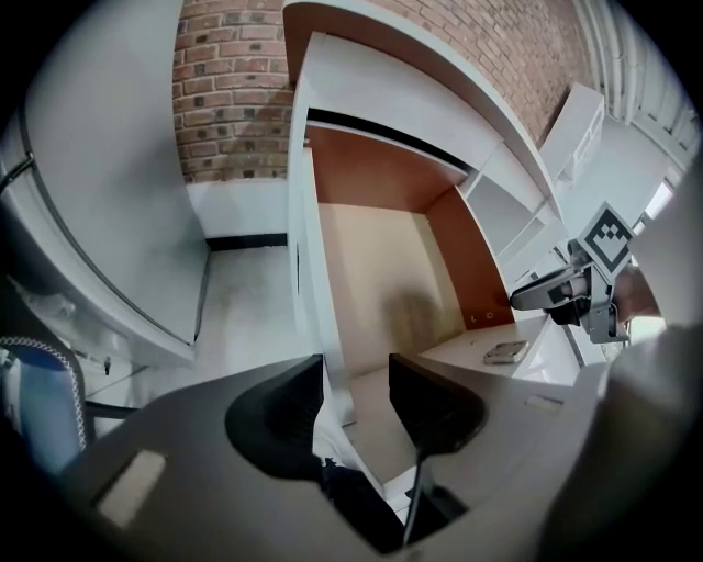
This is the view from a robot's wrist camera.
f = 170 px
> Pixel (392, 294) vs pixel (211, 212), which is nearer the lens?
Pretty sure it's pixel (392, 294).
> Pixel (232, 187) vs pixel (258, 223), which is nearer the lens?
Pretty sure it's pixel (232, 187).
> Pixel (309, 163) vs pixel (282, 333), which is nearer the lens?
Pretty sure it's pixel (309, 163).
